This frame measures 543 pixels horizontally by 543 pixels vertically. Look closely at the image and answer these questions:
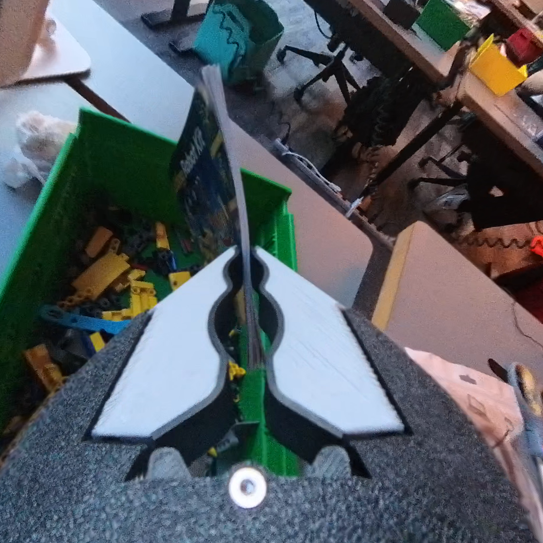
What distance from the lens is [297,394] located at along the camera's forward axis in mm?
71

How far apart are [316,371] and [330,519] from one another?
32 millimetres

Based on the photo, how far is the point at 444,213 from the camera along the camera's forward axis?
224.4cm

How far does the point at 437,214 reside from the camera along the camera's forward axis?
2235 mm

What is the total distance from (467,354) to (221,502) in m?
0.441

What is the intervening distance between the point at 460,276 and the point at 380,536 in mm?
518

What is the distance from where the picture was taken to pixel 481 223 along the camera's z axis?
2050mm

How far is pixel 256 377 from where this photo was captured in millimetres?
299

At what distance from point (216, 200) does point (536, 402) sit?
467mm

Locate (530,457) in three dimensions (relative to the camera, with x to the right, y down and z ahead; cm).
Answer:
(28.3, 20.5, 36.7)

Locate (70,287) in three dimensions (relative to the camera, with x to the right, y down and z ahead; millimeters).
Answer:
(-185, 15, 281)

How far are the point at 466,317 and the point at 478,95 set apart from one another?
4.166 ft

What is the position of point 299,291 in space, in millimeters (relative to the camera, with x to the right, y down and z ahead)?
(9, 7, 106)

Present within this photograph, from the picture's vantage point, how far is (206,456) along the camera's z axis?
0.263 meters

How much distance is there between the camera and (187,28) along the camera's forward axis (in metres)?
1.916

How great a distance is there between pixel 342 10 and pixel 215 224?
154.5 centimetres

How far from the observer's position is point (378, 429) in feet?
0.214

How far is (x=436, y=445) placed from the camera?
6.3 cm
